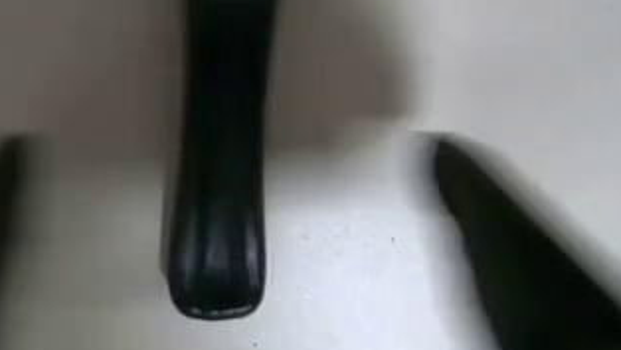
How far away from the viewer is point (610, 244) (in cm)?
18.4

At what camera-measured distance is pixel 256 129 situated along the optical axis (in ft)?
0.480

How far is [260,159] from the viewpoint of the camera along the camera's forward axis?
0.491ft

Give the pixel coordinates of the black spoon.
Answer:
[216, 46]

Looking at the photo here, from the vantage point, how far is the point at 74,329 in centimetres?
15.8
